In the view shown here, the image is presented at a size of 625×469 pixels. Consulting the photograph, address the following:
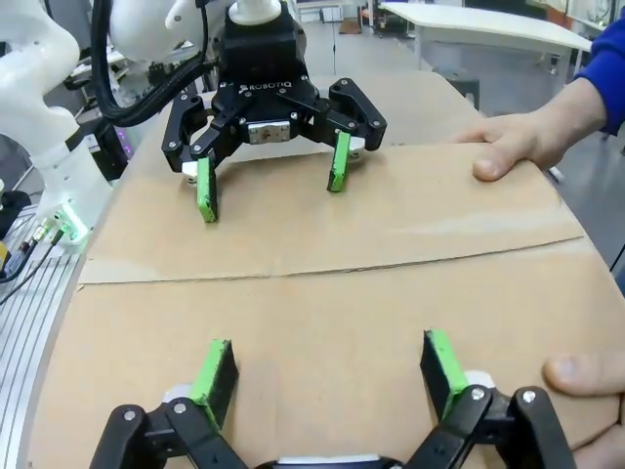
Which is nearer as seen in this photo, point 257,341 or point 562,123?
point 257,341

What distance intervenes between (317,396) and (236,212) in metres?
0.142

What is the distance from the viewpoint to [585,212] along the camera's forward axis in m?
1.533

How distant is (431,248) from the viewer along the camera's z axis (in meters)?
0.185

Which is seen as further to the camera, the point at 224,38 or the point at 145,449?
the point at 224,38

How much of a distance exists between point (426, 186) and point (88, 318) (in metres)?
0.234

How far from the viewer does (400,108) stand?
0.560 m

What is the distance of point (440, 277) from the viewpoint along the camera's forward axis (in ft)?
0.555

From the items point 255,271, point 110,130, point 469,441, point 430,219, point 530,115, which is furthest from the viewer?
point 110,130

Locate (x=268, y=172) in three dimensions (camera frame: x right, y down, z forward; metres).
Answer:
(-0.035, -0.054, 0.268)

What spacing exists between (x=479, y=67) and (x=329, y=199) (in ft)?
9.794

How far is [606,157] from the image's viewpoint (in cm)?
188.0

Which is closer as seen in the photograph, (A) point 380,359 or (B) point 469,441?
(B) point 469,441

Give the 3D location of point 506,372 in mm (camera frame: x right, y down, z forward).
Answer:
(82, 55, 128)

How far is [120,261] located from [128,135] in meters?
1.965

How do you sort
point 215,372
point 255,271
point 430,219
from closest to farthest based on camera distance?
point 215,372 → point 255,271 → point 430,219

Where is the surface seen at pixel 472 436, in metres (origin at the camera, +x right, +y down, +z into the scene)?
(0.043, 0.053, 0.079)

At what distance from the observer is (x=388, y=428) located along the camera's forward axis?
0.395ft

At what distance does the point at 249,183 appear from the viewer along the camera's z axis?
260 millimetres

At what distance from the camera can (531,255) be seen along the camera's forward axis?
18.5cm

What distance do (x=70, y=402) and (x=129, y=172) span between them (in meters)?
0.450

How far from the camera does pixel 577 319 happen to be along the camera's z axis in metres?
0.139

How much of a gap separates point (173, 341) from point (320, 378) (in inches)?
2.81
